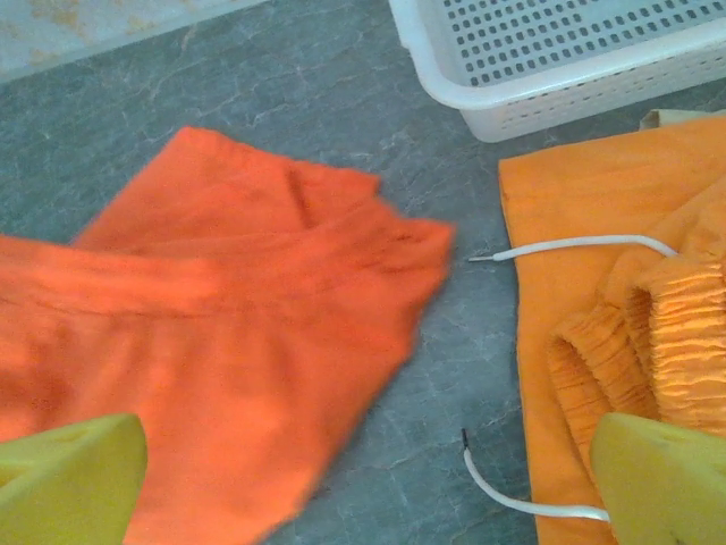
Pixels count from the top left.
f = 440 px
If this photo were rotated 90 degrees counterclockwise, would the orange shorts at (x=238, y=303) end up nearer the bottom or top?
bottom
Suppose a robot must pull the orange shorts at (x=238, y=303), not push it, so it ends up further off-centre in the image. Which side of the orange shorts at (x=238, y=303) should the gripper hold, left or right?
left
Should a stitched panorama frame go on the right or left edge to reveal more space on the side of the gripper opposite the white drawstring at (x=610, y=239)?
left
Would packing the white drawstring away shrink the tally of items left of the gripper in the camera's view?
no
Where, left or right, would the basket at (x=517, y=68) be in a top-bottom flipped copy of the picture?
right
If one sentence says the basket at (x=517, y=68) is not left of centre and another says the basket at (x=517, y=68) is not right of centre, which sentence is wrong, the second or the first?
the second
